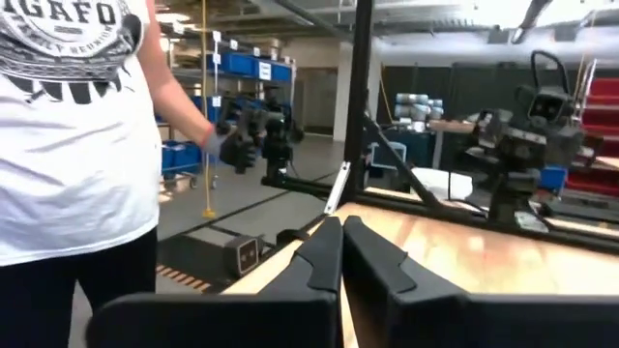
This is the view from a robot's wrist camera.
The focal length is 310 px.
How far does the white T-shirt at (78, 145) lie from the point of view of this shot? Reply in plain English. The camera is 52 centimetres from the white T-shirt at (78, 145).
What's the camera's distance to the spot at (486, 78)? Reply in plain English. That's 387 centimetres.
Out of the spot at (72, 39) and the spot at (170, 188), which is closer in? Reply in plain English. The spot at (72, 39) is in front.
